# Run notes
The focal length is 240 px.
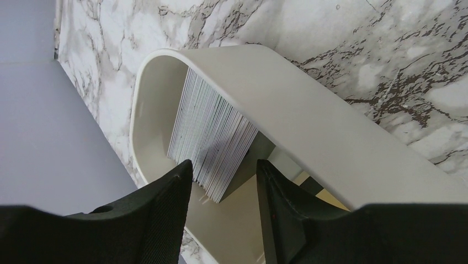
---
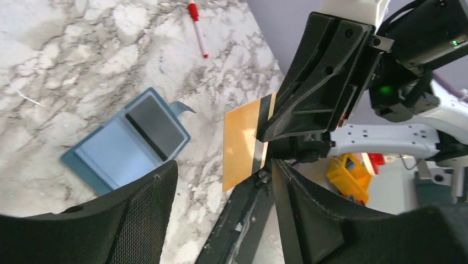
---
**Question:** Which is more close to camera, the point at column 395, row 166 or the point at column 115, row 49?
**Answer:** Going with the point at column 115, row 49.

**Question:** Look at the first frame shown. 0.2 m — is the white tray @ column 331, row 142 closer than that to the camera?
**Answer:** yes

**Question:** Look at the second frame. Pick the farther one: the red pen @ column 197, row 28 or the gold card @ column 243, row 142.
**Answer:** Probably the red pen.

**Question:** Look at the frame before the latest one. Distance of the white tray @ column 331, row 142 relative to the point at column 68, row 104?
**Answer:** They're about 0.459 m apart.

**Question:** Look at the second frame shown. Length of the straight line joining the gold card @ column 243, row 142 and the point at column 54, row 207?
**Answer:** Roughly 0.210 m.

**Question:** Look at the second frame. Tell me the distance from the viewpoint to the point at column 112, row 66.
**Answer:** It's 0.318 m away.

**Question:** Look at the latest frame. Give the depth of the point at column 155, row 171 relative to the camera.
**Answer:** Estimated at 0.118 m.

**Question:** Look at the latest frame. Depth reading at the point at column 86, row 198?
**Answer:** 0.267 m.

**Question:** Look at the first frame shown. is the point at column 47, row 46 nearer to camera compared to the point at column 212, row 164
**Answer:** no

